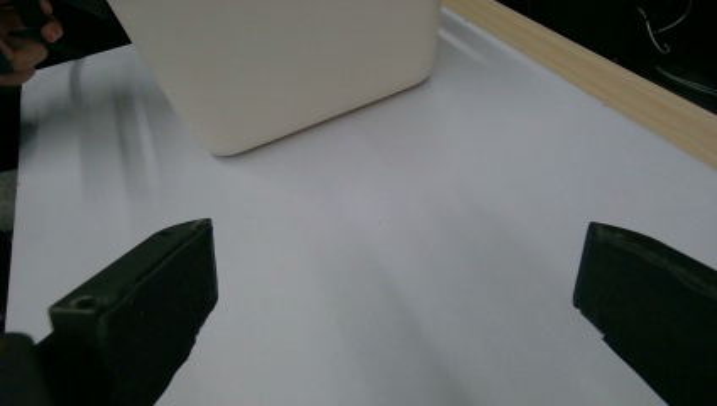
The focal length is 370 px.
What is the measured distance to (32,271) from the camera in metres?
0.275

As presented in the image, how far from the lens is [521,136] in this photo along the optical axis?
32.0 centimetres

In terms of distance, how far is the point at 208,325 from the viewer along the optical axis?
0.236 meters

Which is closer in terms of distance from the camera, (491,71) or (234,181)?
(234,181)

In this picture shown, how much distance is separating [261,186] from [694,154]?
36.7cm

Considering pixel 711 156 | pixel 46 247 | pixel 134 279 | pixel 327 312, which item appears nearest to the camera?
pixel 134 279

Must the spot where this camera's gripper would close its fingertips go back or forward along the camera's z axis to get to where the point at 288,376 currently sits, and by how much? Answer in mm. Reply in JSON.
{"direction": "forward", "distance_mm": 101}

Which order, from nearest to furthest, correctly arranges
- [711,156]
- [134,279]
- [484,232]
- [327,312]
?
[134,279], [327,312], [484,232], [711,156]

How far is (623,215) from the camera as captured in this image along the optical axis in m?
0.262

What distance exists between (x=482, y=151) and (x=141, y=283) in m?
0.294

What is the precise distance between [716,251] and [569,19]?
1.229m

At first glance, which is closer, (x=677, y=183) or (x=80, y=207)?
(x=677, y=183)

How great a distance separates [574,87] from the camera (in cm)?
35.5

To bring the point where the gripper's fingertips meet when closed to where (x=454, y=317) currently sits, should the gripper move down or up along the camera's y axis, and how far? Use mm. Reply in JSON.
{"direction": "down", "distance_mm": 64}

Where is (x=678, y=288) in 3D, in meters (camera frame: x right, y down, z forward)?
(0.056, 0.015, 0.064)

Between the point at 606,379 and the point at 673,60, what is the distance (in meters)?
1.512

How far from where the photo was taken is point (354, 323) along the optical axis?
22.9 cm

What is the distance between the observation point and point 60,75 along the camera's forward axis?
17.78 inches

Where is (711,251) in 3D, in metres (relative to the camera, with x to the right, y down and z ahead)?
(0.232, 0.032, 0.240)

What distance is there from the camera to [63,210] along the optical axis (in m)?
0.310

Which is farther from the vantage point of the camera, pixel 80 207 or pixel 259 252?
pixel 80 207

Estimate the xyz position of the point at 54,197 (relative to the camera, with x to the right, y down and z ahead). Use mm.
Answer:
(-267, -5, 321)

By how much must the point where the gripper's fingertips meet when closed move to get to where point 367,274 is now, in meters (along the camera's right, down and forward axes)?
(-0.002, 0.042, 0.137)

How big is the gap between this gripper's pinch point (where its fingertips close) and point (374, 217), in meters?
0.166

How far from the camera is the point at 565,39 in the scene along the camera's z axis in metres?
0.445

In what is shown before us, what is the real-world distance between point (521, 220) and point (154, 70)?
281 millimetres

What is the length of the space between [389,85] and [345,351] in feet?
0.785
